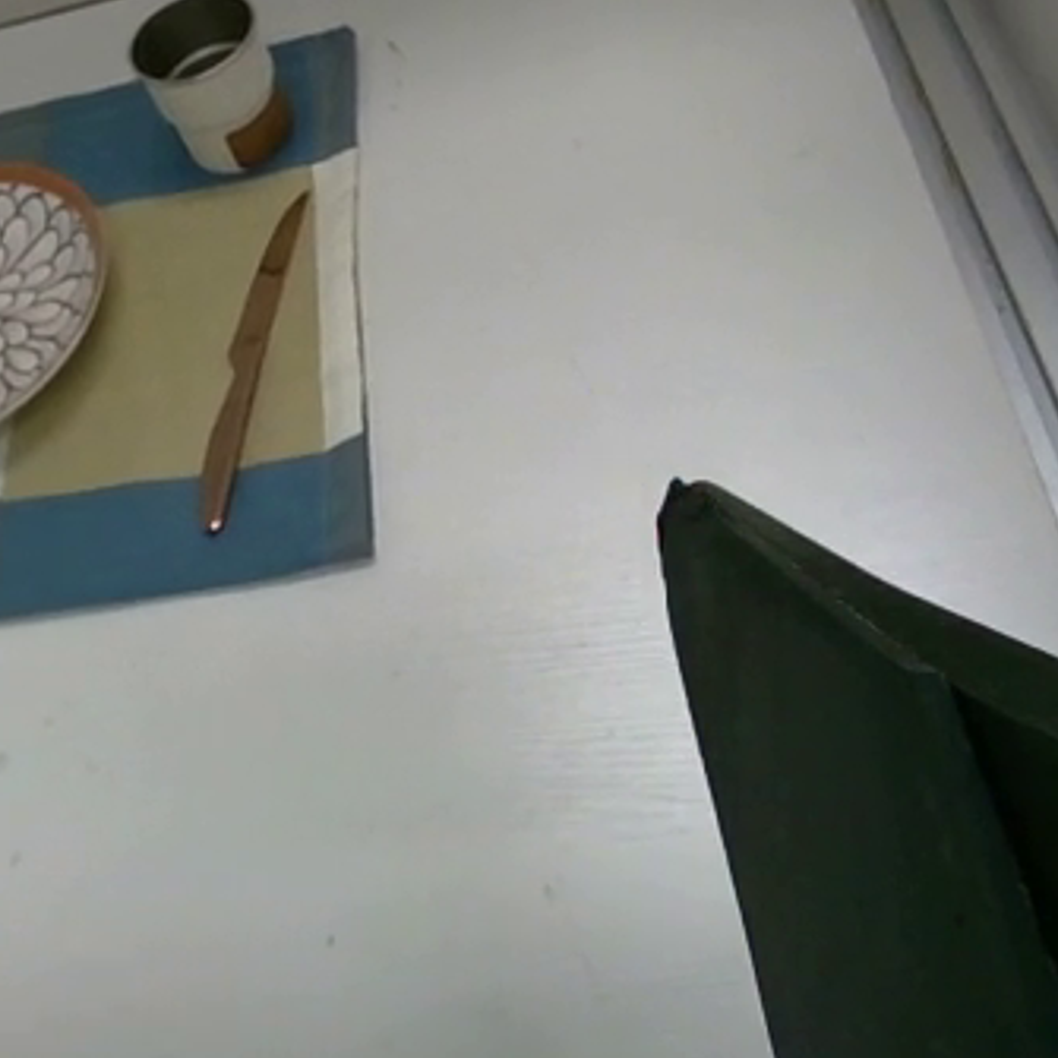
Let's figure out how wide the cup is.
About 0.068 m across.
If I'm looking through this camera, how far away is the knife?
Looks like 0.678 m.
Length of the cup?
0.106 m, roughly.
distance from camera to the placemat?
0.639 m, roughly.
